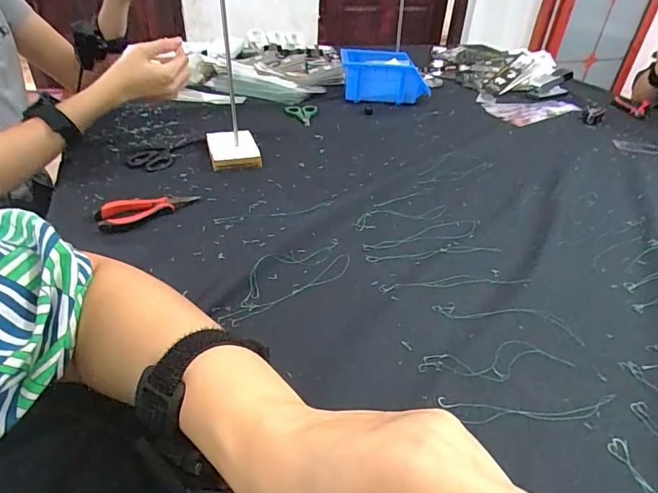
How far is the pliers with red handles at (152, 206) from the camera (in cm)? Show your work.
Opposite edges: (100, 206), (200, 199)
Actual span parallel to the image plane ≈ 12.0 cm
Span in the image = √((200 - 100)² + (206 - 199)²) = 100 px
Focal length ≈ 430 px
Distance from the camera = focal length · actual span / span in the image = 430 · 12.0 / 100 = 51.6 cm
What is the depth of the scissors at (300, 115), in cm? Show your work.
Opposite edges: (284, 110), (318, 110)
Actual span parallel to the image plane ≈ 6.3 cm
Span in the image = 318 - 284 = 34 px
Distance from the camera = focal length · actual span / span in the image = 430 · 6.3 / 34 = 79.7 cm
